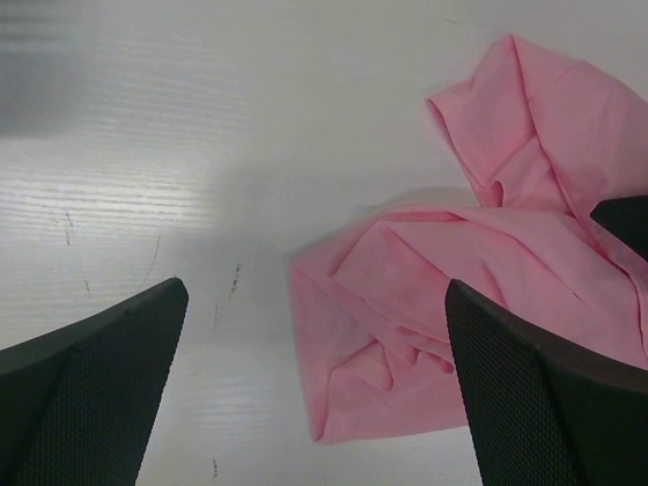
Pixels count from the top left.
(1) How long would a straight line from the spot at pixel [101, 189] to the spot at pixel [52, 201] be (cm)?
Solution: 2.9 cm
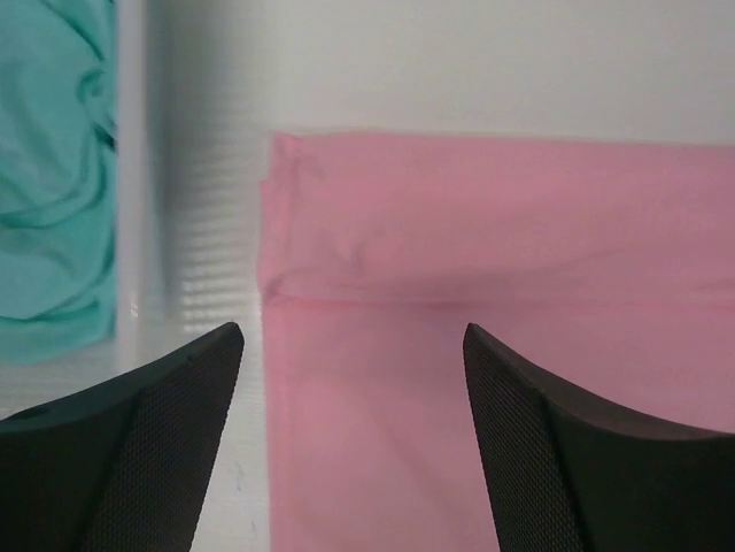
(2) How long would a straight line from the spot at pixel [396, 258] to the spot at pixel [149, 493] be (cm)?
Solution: 25.0 cm
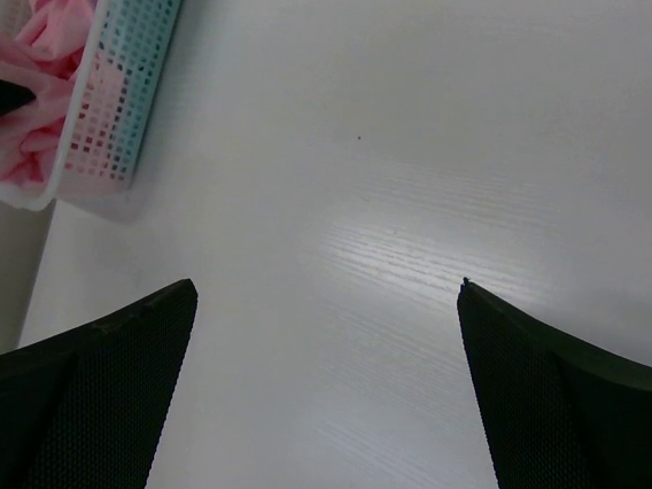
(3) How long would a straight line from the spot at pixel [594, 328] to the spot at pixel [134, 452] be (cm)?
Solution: 27.1 cm
